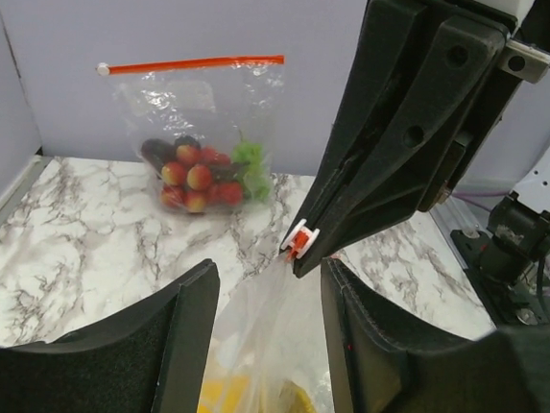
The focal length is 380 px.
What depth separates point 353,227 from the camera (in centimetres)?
18.8

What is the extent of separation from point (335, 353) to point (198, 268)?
53 mm

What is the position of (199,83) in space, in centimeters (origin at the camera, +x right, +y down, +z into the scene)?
(-11.1, -18.0, 55.8)

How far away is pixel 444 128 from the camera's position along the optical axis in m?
0.164

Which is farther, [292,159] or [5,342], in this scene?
[292,159]

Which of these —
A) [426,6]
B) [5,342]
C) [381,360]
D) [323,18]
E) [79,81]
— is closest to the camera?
[381,360]

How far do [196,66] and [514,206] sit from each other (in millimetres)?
489

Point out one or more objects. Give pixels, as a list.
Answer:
- zip-top bag [275,334]

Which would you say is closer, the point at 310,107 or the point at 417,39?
the point at 417,39

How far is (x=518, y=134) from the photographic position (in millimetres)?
785

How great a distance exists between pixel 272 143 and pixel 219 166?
0.093 m

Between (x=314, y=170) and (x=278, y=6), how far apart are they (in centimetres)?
31.9

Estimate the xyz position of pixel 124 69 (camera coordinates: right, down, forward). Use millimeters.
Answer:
(-214, -194, 544)

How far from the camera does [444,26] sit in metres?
0.135

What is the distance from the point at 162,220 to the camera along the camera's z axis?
0.603 meters

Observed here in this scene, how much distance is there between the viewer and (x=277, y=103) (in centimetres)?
58.8

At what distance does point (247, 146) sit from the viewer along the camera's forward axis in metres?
0.603

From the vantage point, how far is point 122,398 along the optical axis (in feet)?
0.203
